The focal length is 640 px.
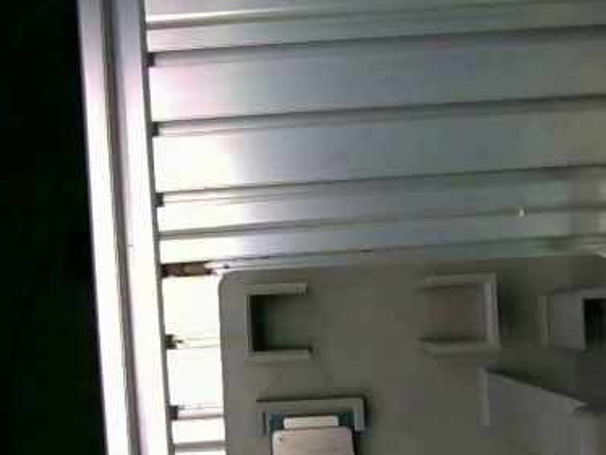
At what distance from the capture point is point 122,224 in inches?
14.32

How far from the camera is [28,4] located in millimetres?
1232

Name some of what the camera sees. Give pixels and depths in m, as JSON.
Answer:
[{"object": "ribbed counter", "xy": [425, 140], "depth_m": 0.369}, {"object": "grey holder plate", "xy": [425, 379], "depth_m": 0.347}]

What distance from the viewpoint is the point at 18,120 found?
3.956 feet

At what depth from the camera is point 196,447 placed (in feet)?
1.14

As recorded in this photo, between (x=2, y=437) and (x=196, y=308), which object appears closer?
(x=196, y=308)

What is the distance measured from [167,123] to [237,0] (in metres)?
0.08

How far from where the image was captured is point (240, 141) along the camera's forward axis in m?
0.37

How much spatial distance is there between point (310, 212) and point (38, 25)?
1.06 meters

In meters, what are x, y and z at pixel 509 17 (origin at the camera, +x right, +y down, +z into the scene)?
(0.117, -0.118, 0.378)

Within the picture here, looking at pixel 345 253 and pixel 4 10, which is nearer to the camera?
pixel 345 253

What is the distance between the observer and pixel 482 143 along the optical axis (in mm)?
369

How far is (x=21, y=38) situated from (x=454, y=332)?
3.745 ft

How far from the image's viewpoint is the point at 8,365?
1156 millimetres

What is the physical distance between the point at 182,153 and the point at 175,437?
160 millimetres

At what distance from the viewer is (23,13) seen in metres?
1.23

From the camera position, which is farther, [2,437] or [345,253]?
[2,437]

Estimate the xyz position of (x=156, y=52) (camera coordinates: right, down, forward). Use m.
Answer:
(-0.083, -0.099, 0.374)
